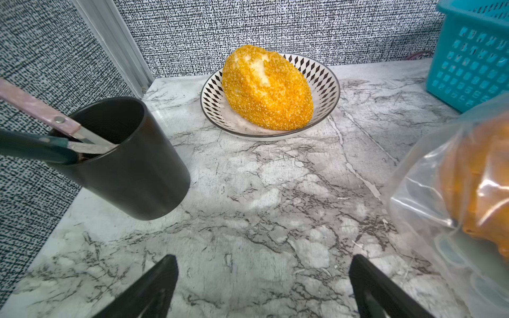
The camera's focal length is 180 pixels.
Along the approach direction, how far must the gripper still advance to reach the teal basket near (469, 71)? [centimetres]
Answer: 18.8 cm
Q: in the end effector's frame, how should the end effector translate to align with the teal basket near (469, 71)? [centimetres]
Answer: Right by 26.7 cm, then up by 8.3 cm
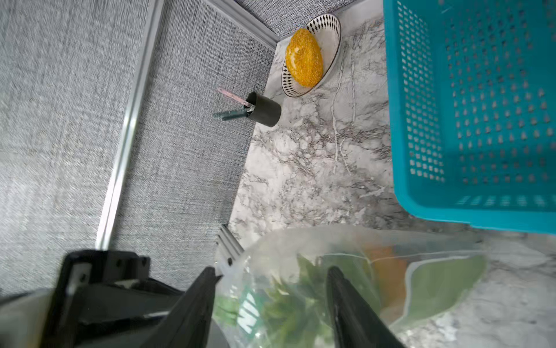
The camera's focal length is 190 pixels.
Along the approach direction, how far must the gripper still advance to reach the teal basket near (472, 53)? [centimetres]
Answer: 25.9 cm
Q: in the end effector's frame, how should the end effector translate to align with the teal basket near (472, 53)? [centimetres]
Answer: Right by 28.9 cm, then up by 10.1 cm
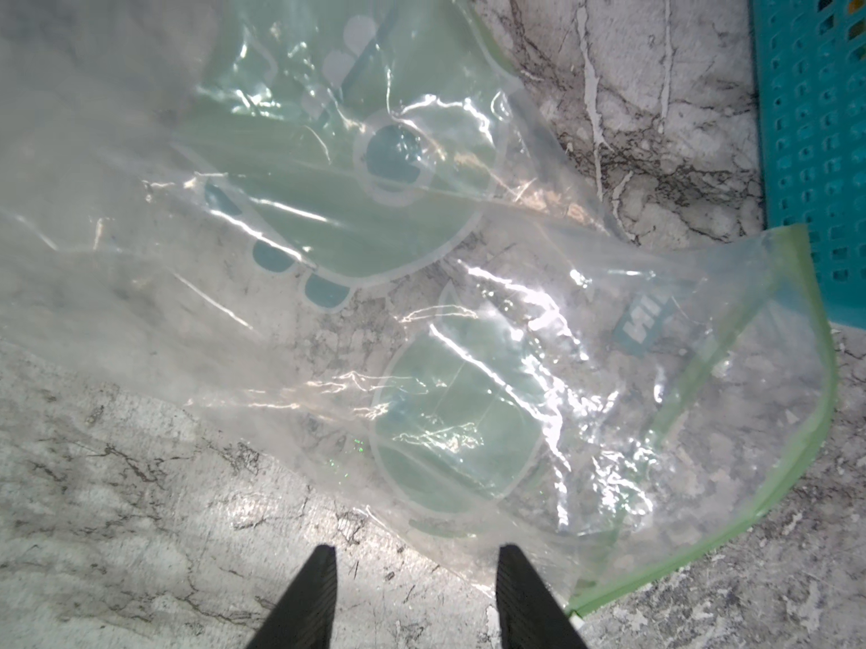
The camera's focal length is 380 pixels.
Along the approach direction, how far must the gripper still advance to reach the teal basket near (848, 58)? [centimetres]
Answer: 17.2 cm
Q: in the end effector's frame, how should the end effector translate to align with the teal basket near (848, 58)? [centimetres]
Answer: Right by 22.2 cm, then up by 12.4 cm
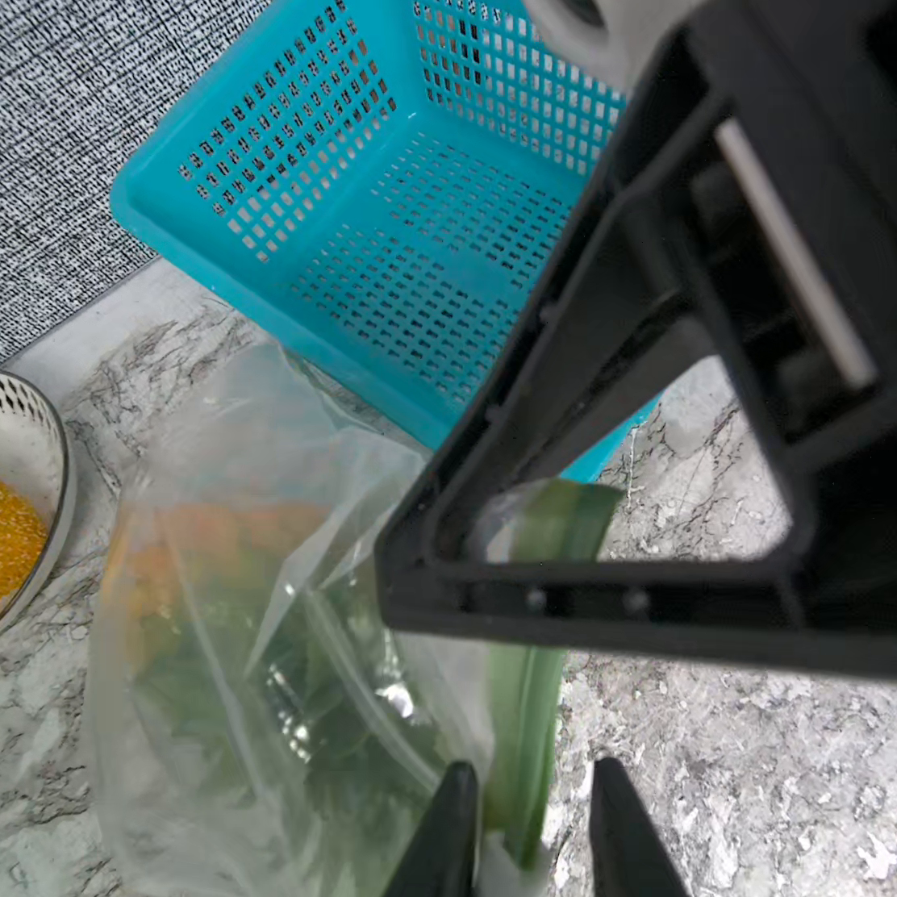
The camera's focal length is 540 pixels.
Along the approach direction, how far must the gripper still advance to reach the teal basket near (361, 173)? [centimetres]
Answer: 41.6 cm
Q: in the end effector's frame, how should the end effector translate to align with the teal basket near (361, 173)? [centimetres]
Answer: Left by 12.8 cm, then up by 9.5 cm
